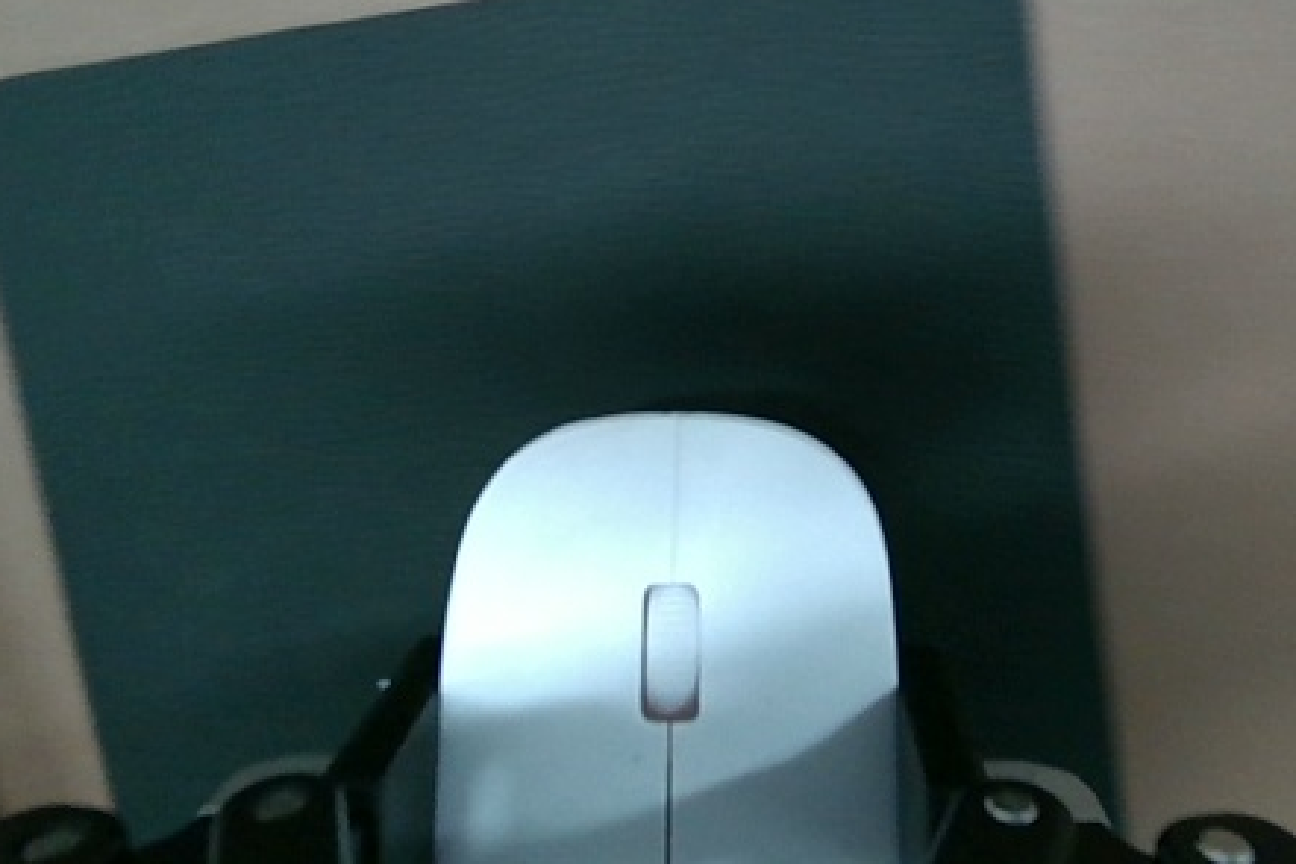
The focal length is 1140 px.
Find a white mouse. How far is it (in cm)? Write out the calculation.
Pixel: (668, 680)
Edge pixels: (442, 687), (894, 687)
Size in the image = 894 - 442 = 452 px
Real size ≈ 5.8 cm
Distance from the camera = focal length * real size / size in the image = 1140 * 5.8 / 452 = 14.6 cm
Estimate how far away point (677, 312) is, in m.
0.17
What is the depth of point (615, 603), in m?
0.15
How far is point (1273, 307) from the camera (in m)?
0.17
